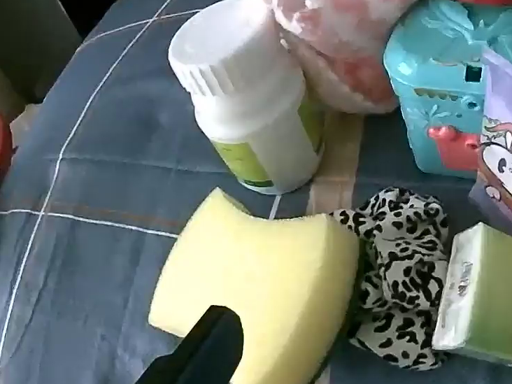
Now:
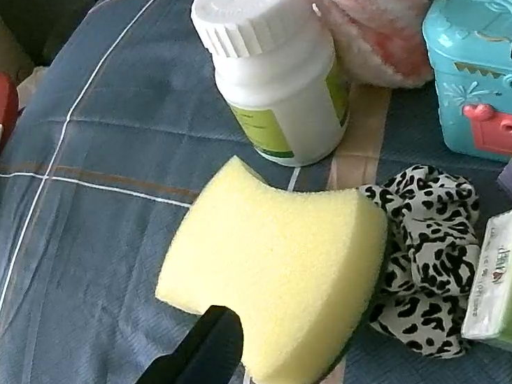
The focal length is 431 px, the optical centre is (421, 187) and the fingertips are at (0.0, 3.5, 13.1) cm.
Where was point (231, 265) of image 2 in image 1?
[216, 290]
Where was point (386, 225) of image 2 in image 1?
[358, 246]
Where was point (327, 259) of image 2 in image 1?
[301, 281]
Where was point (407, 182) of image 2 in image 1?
[380, 204]
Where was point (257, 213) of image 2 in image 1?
[237, 241]
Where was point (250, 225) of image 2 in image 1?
[231, 252]
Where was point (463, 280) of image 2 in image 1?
[432, 295]
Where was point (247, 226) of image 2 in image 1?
[229, 254]
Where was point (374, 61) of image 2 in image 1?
[343, 91]
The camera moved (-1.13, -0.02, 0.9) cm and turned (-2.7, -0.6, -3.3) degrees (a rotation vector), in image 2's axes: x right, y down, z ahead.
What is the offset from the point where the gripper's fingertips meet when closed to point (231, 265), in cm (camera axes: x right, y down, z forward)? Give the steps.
Same point in image 1: (216, 290)
Lens distortion: too large to triangulate
Depth by eye ≈ 15.0 cm
Right of the camera ≈ -7.2 cm
Down from the camera ≈ 2.9 cm
Offset = (right, down, depth) - fingertips = (-7.2, 2.9, 15.0) - (0.0, 3.5, 13.1) = (-7.2, -0.6, 1.9) cm
If I closed now, would that point be between the fingertips? no
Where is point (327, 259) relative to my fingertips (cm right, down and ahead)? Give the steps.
Same point in image 1: (301, 281)
Lens distortion: too large to triangulate
Depth by eye ≈ 13.6 cm
Right of the camera = (x - centre x) × depth / focal length = (327 - 421) × 13.6 / 431 = -3.0 cm
Down from the camera = (y - centre y) × depth / focal length = (259 - 187) × 13.6 / 431 = 2.3 cm
Offset = (right, down, depth) - fingertips = (-3.0, 2.3, 13.6) - (0.0, 3.5, 13.1) = (-3.0, -1.2, 0.5) cm
If I closed now, would that point be between the fingertips? maybe
